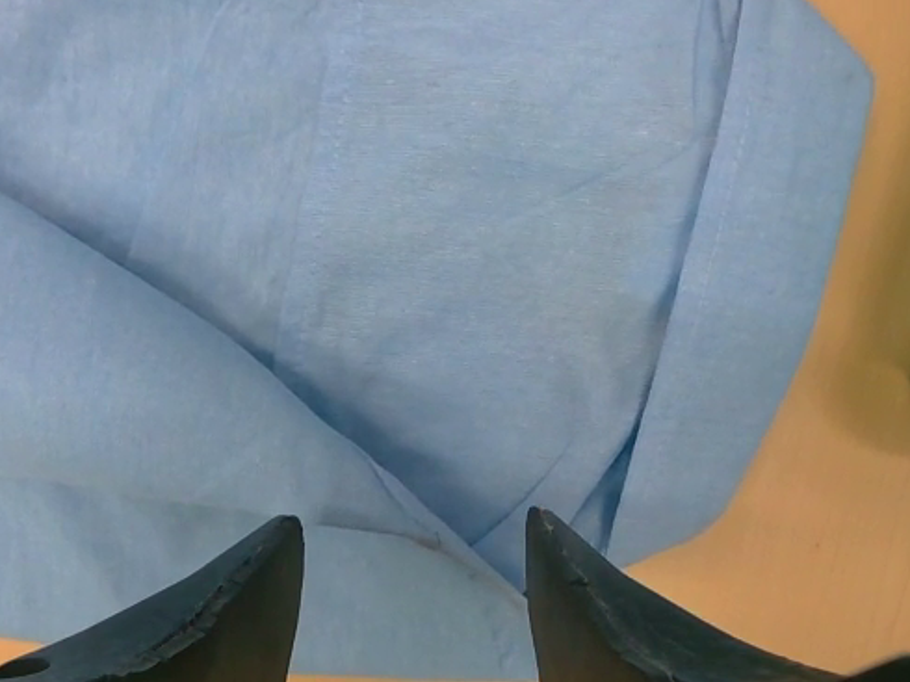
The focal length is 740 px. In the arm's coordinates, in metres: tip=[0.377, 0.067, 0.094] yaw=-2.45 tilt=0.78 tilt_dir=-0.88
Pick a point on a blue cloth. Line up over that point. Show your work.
Blue cloth: pixel (400, 262)
Going straight down, the gripper lands at: (415, 506)
Error right in the image ≈ -0.004 m
Error up in the image ≈ 0.059 m
Image right, in the arm's axes = (cos(yaw), sin(yaw)) = (cos(-2.45), sin(-2.45)) = (-0.770, -0.638)
Image up, in the arm's axes = (-sin(yaw), cos(yaw)) = (0.638, -0.770)
Move = error right × image right + error up × image up = -0.004 × (-0.770, -0.638) + 0.059 × (0.638, -0.770) = (0.041, -0.043) m
Goal = tip + move = (0.377, 0.067) + (0.041, -0.043) = (0.418, 0.024) m
Length of the move = √(0.041² + (-0.043)²) = 0.059 m
Lined up to begin with (within 0.02 m)? 0.059 ≥ 0.02, so no
